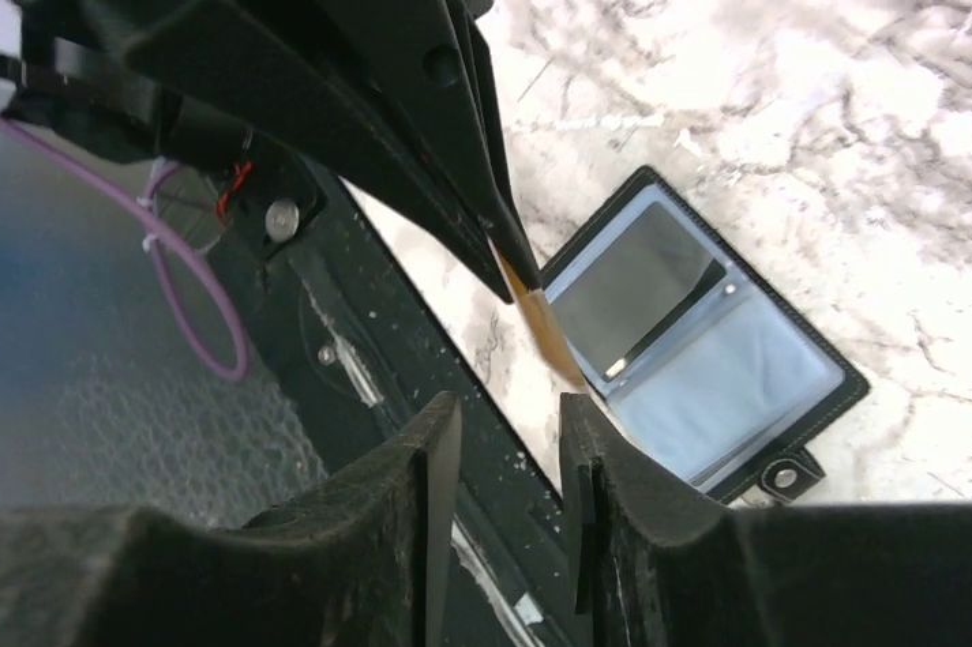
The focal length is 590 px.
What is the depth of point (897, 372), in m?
0.27
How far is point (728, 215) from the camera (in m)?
0.30
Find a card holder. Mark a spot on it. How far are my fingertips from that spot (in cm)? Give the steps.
Where the fingertips would meet: pixel (511, 403), depth ≈ 14.9 cm
Card holder: pixel (724, 382), depth ≈ 28.8 cm
Forward = object depth − fingertip depth = 28.8 − 14.9 = 13.9 cm
Right of the fingertips ≈ 9.7 cm
Down from the fingertips ≈ 0.7 cm
Straight-line distance = √(forward² + right² + down²) = √(13.9² + 9.7² + 0.7²) = 17.0 cm
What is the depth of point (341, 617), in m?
0.07
